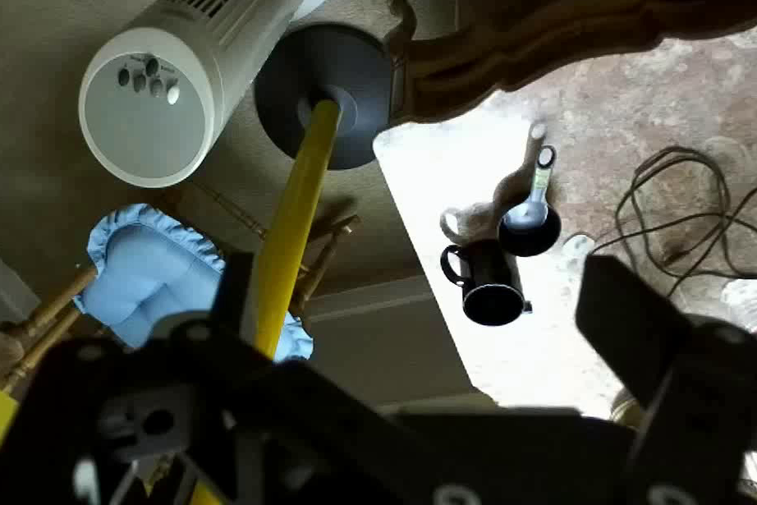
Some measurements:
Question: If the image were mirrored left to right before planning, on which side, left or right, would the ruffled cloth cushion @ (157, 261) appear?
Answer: Right.

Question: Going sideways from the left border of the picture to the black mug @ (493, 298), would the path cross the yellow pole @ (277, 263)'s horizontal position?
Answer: Yes.

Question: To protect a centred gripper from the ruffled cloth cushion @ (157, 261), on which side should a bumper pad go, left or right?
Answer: Left.

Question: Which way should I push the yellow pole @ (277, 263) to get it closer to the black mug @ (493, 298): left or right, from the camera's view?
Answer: Right.

